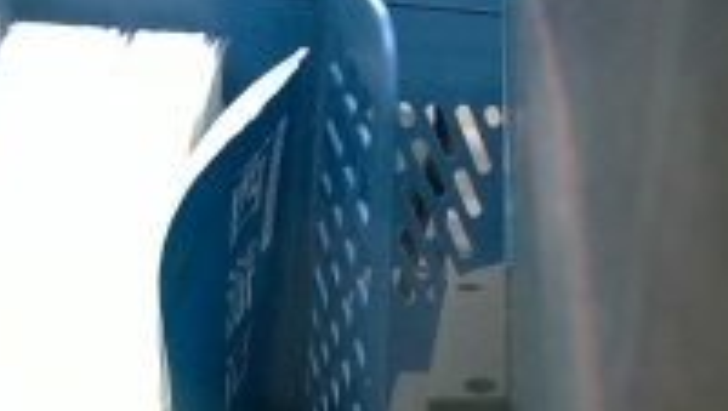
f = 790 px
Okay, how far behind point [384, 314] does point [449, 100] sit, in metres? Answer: 0.085 metres
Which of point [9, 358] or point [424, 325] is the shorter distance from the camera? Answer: point [9, 358]
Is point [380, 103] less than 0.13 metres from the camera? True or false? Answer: false
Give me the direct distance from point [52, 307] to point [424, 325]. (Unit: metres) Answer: 0.209 metres
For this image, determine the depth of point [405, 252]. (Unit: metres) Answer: 0.310 metres
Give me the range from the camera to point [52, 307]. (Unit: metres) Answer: 0.136 metres
